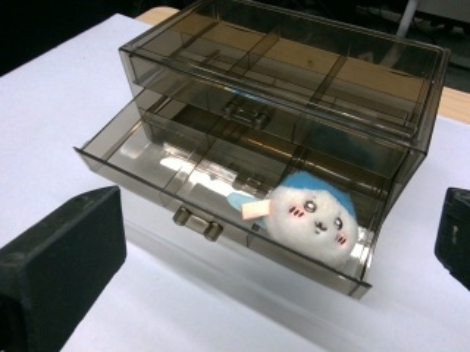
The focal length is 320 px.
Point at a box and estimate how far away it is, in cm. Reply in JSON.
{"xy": [293, 101], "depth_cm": 21.0}
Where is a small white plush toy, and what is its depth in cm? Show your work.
Position in the image: (309, 220)
Opposite edges: (280, 243), (314, 176)
Span in the image = √((314 - 280)² + (243 - 176)²) = 75 px
True span ≈ 4.9 cm
Depth = focal length × true span / span in the image = 320 × 4.9 / 75 = 20.9 cm
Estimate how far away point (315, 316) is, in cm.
22.3
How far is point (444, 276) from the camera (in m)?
0.240
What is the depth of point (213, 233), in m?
0.209
